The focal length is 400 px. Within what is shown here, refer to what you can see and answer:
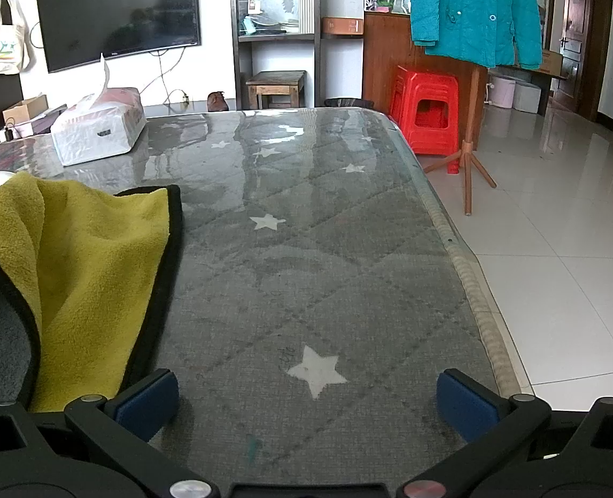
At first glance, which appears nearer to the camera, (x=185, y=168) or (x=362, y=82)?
(x=185, y=168)

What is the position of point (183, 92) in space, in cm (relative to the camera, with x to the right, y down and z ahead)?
(-75.5, -97.0, 225.3)

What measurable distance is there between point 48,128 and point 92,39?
0.633m

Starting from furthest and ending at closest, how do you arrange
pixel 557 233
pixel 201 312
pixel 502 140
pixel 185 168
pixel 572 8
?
pixel 572 8
pixel 502 140
pixel 557 233
pixel 185 168
pixel 201 312

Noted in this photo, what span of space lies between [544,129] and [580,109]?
1472 millimetres

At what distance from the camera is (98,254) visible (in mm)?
204

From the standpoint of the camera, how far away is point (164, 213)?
264mm

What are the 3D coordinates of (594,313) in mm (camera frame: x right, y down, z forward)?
(1047, 216, 1167)

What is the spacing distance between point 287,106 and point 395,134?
1700 millimetres

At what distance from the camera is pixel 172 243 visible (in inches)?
9.50

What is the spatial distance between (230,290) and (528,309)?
1.283m

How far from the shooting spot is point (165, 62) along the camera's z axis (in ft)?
7.022

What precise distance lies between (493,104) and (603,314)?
2.941m

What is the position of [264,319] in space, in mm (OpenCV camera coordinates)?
(-20, 34, 191)

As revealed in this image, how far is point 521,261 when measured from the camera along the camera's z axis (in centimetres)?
142.6

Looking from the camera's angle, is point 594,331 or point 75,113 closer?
point 75,113

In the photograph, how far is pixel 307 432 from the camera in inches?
5.46

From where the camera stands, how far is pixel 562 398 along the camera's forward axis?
0.894 meters

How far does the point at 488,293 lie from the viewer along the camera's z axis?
0.672 feet

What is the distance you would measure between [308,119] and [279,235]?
27.5cm

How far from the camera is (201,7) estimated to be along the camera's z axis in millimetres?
1957

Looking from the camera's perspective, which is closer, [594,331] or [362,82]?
[594,331]

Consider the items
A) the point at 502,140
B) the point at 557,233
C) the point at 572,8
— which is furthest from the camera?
the point at 572,8
